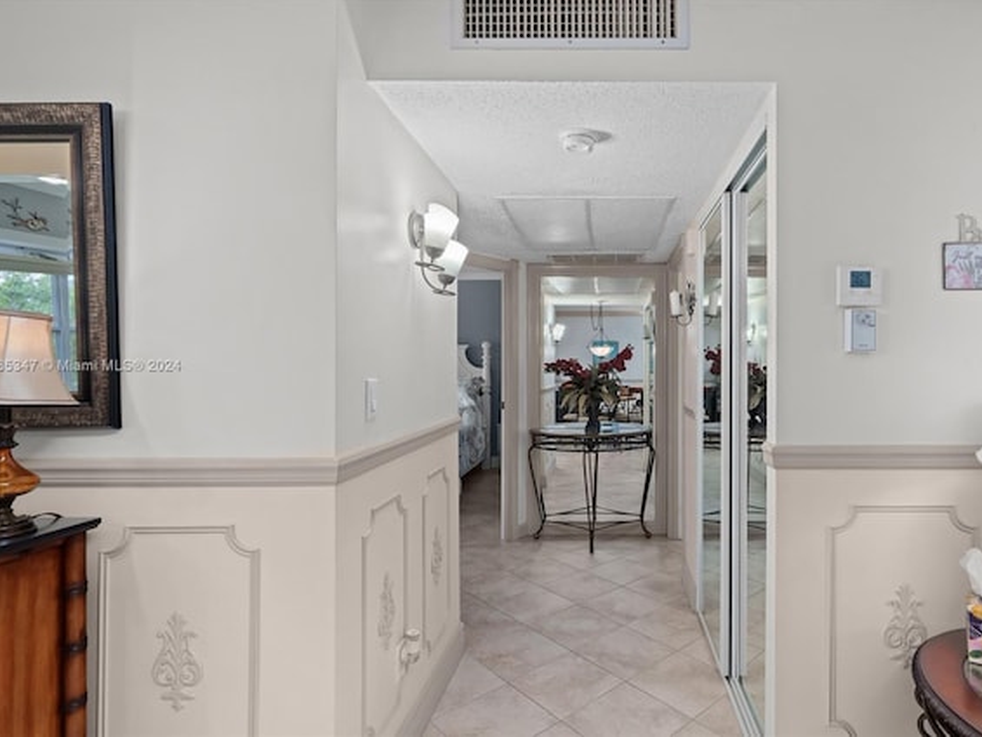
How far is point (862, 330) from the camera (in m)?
1.56
